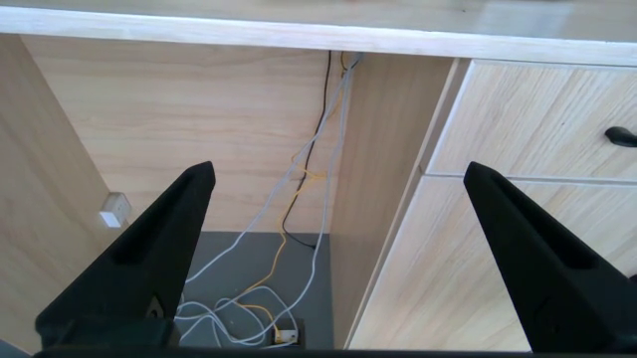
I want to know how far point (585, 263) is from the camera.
~0.084 m

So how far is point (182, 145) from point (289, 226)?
~0.450 m

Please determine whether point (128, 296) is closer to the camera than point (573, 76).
yes

